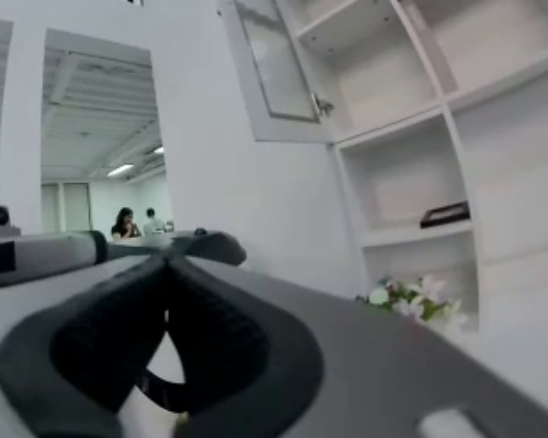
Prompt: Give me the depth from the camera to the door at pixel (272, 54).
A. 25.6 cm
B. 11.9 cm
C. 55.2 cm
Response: C. 55.2 cm

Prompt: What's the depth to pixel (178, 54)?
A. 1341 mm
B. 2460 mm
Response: A. 1341 mm

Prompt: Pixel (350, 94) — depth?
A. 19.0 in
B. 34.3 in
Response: B. 34.3 in

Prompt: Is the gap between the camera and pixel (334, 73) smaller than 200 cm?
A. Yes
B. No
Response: A. Yes

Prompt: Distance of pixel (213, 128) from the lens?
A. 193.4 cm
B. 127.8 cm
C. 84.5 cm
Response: B. 127.8 cm

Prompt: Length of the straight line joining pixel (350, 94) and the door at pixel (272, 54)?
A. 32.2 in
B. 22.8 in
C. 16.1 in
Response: C. 16.1 in

